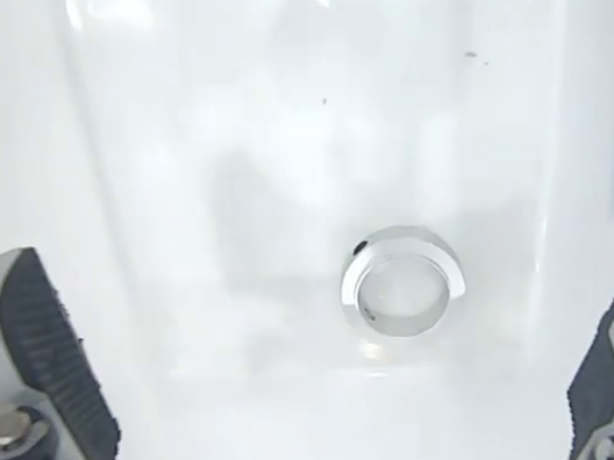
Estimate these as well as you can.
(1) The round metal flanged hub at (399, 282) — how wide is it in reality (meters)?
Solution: about 0.047 meters
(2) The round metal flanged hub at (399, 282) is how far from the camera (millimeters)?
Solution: about 223 millimeters
